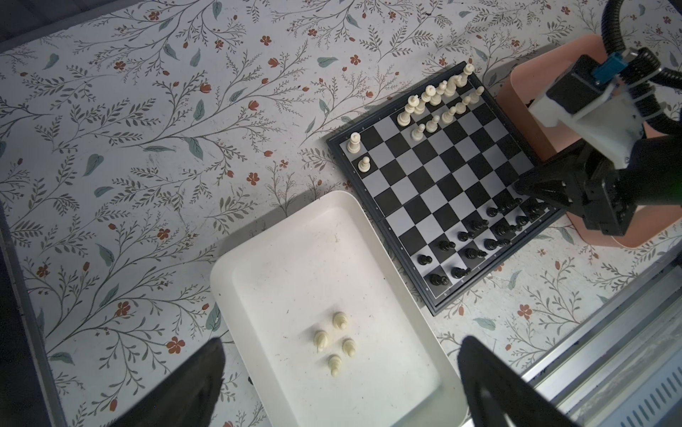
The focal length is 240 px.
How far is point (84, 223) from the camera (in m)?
0.300
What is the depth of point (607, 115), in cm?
20.4
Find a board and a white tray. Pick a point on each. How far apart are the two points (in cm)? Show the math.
Board: at (435, 177), depth ≈ 32.2 cm
White tray: at (368, 240), depth ≈ 30.4 cm
Gap across the image ≈ 12.0 cm
Depth gap = 32.2 − 30.4 = 1.8 cm
Total distance = √(gap across the image² + depth gap²) = √(12.0² + 1.8²) = 12.1 cm
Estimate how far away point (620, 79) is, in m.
0.195
